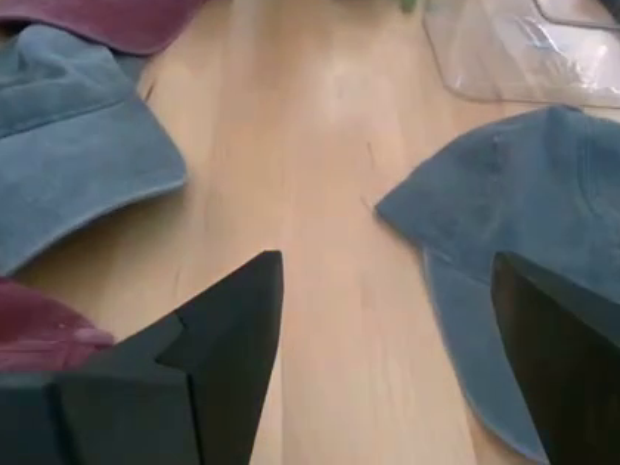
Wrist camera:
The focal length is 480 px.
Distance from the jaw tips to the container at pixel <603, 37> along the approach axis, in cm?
32 cm

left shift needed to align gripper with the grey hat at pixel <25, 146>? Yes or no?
Yes

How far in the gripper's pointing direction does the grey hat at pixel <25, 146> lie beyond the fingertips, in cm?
15 cm

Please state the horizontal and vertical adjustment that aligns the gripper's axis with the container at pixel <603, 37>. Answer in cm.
Right 20 cm; up 4 cm

